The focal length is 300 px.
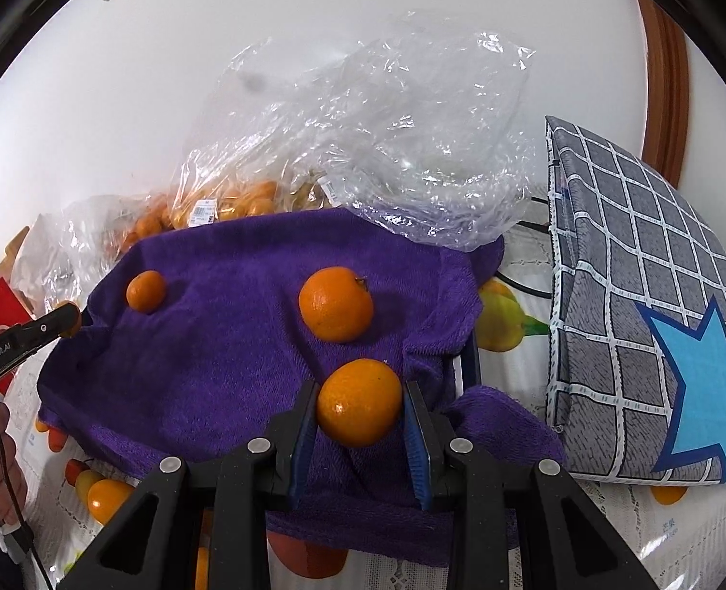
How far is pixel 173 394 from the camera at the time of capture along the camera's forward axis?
156 mm

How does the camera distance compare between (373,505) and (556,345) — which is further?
(556,345)

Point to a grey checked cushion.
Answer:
[644, 293]

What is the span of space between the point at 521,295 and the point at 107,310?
36.3 centimetres

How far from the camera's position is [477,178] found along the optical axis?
0.199 metres

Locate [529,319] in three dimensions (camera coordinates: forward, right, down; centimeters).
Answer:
(17.4, 10.9, 1.4)

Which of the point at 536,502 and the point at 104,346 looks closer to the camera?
the point at 536,502

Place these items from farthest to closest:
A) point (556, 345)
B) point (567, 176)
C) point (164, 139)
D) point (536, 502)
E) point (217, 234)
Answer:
point (164, 139) → point (217, 234) → point (567, 176) → point (556, 345) → point (536, 502)

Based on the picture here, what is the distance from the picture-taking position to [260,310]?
20.1cm

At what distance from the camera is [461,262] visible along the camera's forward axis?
164 mm

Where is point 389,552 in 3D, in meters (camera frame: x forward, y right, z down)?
(0.082, 0.011, 0.098)

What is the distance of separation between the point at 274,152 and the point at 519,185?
26.2 centimetres

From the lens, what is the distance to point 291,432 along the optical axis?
8.2cm

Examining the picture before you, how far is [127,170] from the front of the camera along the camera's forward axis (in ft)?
1.257

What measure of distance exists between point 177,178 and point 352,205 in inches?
11.44

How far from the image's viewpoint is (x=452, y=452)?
0.237 feet

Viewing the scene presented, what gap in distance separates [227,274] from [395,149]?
18.1 centimetres

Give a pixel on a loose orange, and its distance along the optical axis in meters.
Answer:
[335, 305], 0.150 meters

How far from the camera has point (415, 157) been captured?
22.5 centimetres

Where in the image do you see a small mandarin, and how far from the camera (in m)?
(146, 291), 0.208 m
